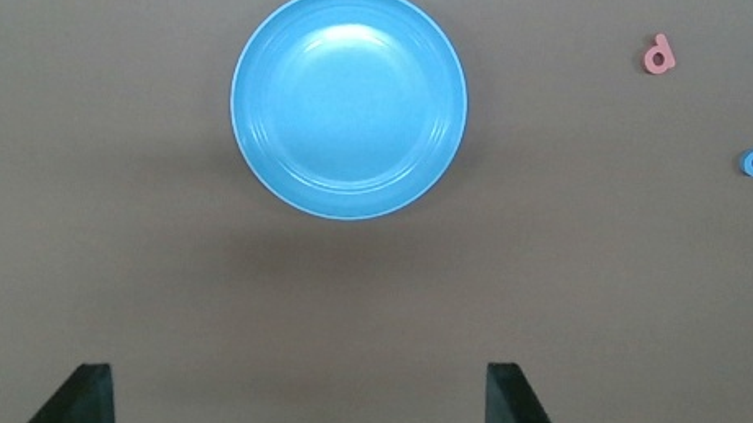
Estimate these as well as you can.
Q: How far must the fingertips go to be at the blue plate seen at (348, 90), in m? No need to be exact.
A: The gap is 0.40 m.
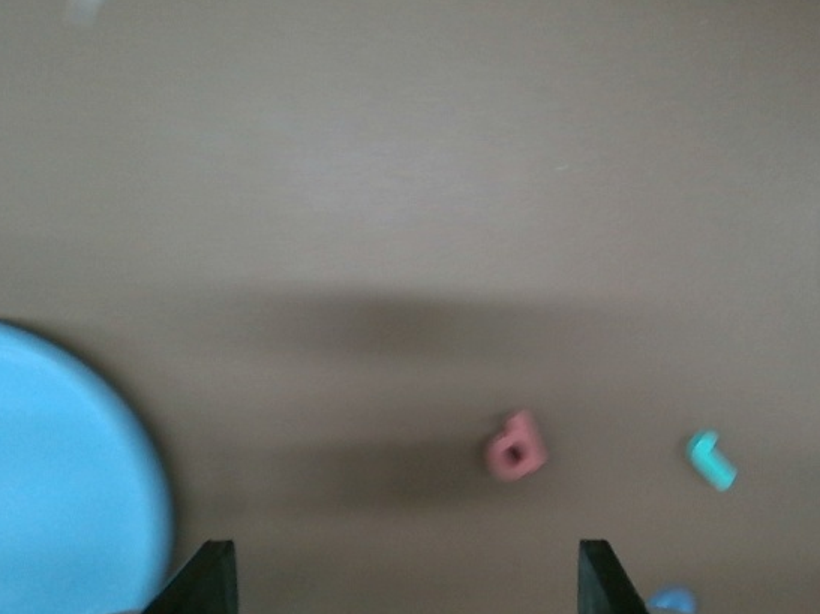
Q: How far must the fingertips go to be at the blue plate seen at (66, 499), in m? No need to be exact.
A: The gap is 0.22 m.
